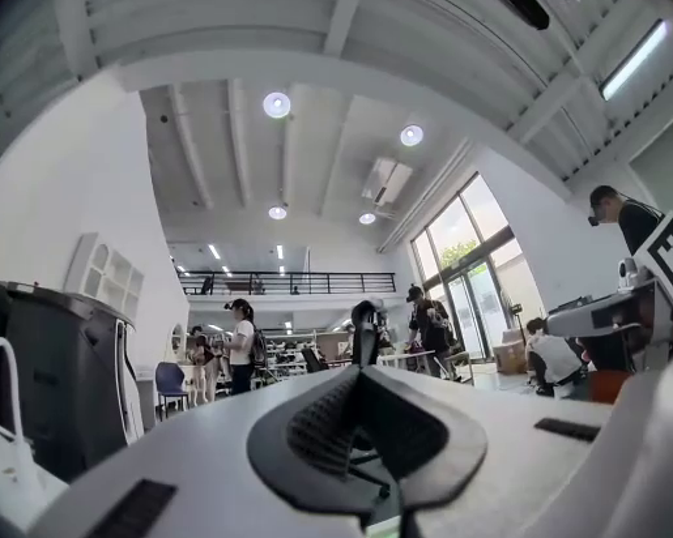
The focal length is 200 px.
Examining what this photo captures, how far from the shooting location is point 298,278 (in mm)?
6775

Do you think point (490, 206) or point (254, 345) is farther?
point (490, 206)

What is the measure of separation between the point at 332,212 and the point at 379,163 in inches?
112.78

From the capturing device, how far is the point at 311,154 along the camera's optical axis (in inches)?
204.91

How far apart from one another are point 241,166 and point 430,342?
6393 mm

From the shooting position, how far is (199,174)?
499.8 centimetres

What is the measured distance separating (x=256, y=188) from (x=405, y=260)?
5789 millimetres

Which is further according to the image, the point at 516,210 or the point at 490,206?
the point at 490,206

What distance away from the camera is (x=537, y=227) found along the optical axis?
7.896 ft

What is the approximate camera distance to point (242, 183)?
5.760m

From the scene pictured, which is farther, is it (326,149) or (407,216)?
(407,216)

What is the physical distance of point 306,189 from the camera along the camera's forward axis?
6.356 metres

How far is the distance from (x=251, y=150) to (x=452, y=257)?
21.600 feet

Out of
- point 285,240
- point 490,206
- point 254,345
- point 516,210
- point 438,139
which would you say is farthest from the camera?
point 285,240

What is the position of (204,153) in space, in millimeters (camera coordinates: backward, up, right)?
(-4640, 3270, -3816)

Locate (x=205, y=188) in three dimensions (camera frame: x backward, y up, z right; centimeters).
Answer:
(-560.1, 259.4, -428.1)

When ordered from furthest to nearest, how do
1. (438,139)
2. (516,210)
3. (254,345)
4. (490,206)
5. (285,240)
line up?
(285,240), (438,139), (490,206), (516,210), (254,345)

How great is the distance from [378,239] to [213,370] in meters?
6.904

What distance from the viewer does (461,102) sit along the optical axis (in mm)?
1140

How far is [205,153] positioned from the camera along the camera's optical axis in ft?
15.280

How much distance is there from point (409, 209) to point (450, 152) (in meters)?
2.165

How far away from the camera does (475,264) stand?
4.248m

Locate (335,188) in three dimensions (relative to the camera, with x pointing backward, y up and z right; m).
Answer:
(-6.257, 2.670, -0.071)
